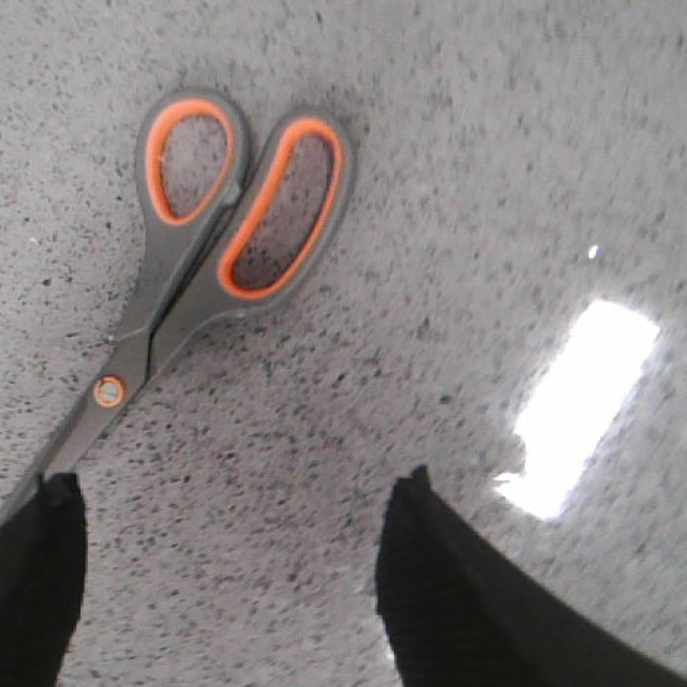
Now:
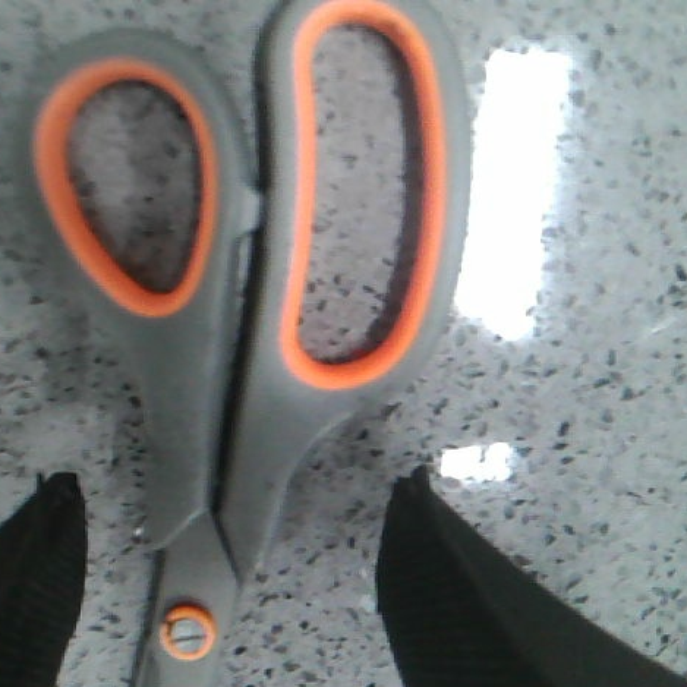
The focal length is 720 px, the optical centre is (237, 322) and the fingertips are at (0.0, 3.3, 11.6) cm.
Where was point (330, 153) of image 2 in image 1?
[285, 190]
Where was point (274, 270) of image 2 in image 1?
[231, 226]
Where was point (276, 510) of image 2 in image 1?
[180, 345]
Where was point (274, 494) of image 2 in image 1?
[183, 335]
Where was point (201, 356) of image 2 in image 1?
[180, 252]
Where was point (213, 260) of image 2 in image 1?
[206, 208]
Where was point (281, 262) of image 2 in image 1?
[236, 224]
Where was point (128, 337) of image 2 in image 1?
[152, 229]
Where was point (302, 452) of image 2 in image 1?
[206, 321]
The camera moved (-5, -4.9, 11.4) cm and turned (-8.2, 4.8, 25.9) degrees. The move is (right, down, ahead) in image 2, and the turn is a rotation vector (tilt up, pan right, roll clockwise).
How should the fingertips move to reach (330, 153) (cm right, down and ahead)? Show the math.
In image 1: (285, 190)
Lens distortion: small
Without the rotation = (285, 190) rotated by (8.2, -4.8, -25.9) degrees = (139, 89)
Shift in x = 139 − 330 = -191 px
Pixels from centre = 139 − 237 = -98 px
Depth = (focal length × move right − pixels from centre × move ahead) / shift = (720 × (-5) − (-98) × 11.4) / (-191) = (-3600 − (-1117.2)) / (-191) = -2482.8 / (-191) = 13.0 cm
Right of the camera = (x − centre x) × depth / focal length = (330 − 237) × 13.0 / 720 = 1.7 cm
Down from the camera = (y − centre y) × depth / focal length = (153 − 322) × 13.0 / 720 = -3.1 cm
Offset = (right, down, depth) − fingertips = (1.7, -3.1, 13.0) − (0.0, 3.3, 11.6) = (1.7, -6.4, 1.4) cm
Between the fingers? no
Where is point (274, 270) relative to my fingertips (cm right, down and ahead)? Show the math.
In image 1: (231, 226)
Lens distortion: small
Without the rotation = (231, 226) rotated by (8.2, -4.8, -25.9) degrees = (105, 147)
Shift in x = 105 − 274 = -169 px
Pixels from centre = 105 − 237 = -132 px
Depth = (focal length × move right − pixels from centre × move ahead) / shift = (720 × (-5) − (-132) × 11.4) / (-169) = (-3600 − (-1504.8)) / (-169) = -2095.2 / (-169) = 12.4 cm
Right of the camera = (x − centre x) × depth / focal length = (274 − 237) × 12.4 / 720 = 0.6 cm
Down from the camera = (y − centre y) × depth / focal length = (270 − 322) × 12.4 / 720 = -0.9 cm
Offset = (right, down, depth) − fingertips = (0.6, -0.9, 12.4) − (0.0, 3.3, 11.6) = (0.6, -4.2, 0.8) cm
Between the fingers? no
